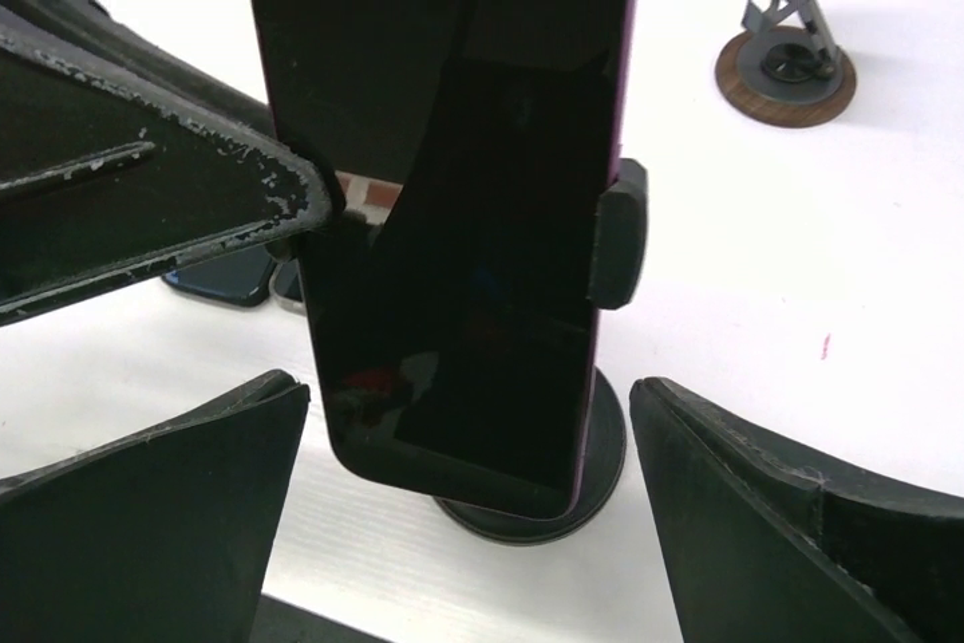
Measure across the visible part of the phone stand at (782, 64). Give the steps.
Physical span ≈ 9.1 cm
Endpoints: (716, 64), (852, 64)
Apparent span = 852 - 716 = 136 px
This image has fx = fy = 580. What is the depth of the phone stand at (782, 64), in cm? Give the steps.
Distance = focal length * physical span / apparent span = 580 * 9.1 / 136 = 38.8 cm
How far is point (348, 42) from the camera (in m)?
0.107
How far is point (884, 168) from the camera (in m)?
0.372
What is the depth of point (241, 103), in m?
0.140
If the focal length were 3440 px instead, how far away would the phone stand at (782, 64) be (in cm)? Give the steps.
Distance = focal length * physical span / apparent span = 3440 * 9.1 / 136 = 230.2 cm
